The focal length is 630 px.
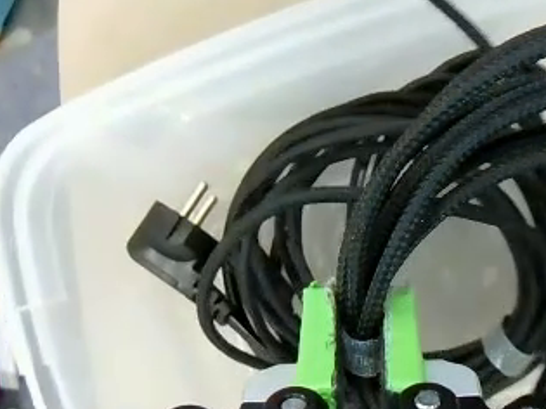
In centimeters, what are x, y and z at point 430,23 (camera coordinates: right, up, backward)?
(5.2, 6.1, -20.0)

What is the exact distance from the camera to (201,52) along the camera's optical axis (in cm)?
19.8

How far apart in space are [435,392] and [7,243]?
0.585 ft

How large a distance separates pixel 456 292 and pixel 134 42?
8.47 inches

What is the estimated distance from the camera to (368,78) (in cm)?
25.3

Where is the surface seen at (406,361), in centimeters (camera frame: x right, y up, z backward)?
(2.7, -3.2, -12.4)

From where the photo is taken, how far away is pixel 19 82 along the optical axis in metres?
1.454

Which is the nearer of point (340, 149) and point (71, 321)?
point (340, 149)

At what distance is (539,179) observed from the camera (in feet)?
0.624

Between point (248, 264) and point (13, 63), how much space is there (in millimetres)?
1446

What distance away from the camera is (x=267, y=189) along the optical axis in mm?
213

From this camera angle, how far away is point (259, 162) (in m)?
0.210

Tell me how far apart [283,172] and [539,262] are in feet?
0.296

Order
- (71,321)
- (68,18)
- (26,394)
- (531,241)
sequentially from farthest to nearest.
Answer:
(26,394)
(68,18)
(71,321)
(531,241)

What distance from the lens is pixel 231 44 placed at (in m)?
0.195

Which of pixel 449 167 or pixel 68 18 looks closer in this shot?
pixel 449 167

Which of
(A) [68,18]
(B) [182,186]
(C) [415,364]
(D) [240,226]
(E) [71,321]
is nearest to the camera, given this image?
(C) [415,364]

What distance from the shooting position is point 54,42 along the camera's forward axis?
1.421 m

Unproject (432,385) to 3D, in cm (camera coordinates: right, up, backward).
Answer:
(2.9, -3.4, -11.0)

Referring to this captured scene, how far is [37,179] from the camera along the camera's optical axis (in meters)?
0.234

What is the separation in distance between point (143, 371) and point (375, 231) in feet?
0.659

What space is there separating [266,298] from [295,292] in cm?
1.2

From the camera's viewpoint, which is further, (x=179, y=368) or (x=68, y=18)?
(x=68, y=18)
